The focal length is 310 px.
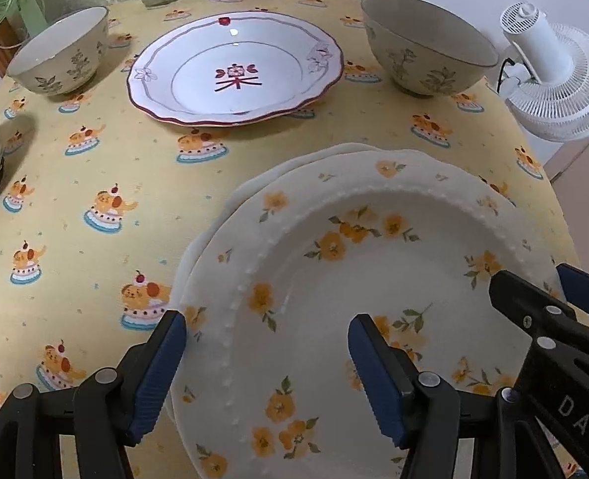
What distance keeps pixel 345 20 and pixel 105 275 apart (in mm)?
373

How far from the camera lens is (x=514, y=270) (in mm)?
130

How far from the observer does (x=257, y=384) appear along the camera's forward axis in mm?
115

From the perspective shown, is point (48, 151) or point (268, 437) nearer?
point (268, 437)

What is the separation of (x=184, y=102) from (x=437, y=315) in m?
0.23

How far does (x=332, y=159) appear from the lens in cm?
14.6

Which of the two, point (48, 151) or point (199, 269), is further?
point (48, 151)

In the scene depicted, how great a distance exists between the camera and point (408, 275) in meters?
0.15

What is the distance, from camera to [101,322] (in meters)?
0.15

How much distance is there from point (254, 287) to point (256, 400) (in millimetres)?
47

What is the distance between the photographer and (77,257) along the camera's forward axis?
0.17m

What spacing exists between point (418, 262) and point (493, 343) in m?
0.06

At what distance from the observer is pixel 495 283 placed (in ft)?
0.39

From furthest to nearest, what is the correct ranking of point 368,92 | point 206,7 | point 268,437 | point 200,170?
point 206,7, point 368,92, point 200,170, point 268,437

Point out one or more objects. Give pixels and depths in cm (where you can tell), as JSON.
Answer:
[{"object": "matching plate", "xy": [257, 183]}, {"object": "white fan", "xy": [560, 79]}, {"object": "red-rimmed plate", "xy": [235, 71], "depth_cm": 23.8}]

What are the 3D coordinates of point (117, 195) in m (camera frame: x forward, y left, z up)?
(0.188, 0.124, 0.031)

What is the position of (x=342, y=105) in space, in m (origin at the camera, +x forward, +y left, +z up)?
(0.231, -0.041, 0.108)

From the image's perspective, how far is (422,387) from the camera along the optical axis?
0.07 meters
